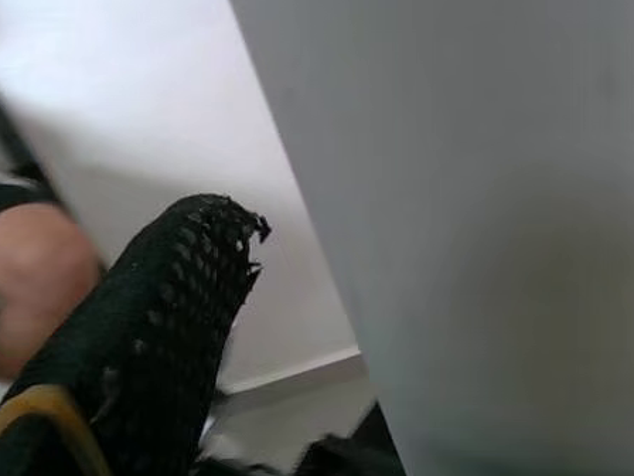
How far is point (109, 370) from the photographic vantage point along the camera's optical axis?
7.2 cm

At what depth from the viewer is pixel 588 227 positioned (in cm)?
4.3

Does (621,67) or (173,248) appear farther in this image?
(173,248)

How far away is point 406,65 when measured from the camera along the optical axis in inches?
1.62

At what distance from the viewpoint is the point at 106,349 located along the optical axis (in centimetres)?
7.1

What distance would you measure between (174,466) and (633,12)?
71 millimetres

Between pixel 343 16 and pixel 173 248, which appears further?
pixel 173 248

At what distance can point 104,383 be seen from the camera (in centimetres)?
7.2

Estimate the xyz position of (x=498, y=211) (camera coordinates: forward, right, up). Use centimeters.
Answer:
(4.4, 1.5, 0.2)

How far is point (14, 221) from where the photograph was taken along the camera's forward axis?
34.21 inches

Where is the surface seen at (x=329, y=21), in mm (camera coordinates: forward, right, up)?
(43, 1, 17)

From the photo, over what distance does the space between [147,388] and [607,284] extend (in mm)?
54

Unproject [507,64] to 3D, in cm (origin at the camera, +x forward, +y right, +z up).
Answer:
(3.9, 1.4, 1.2)

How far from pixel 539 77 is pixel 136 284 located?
5.6 centimetres

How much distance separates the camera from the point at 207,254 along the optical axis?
0.08 meters

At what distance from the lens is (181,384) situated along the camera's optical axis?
0.07m

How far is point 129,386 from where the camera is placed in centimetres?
7.2

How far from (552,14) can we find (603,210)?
0.051 ft

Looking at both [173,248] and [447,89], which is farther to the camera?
[173,248]
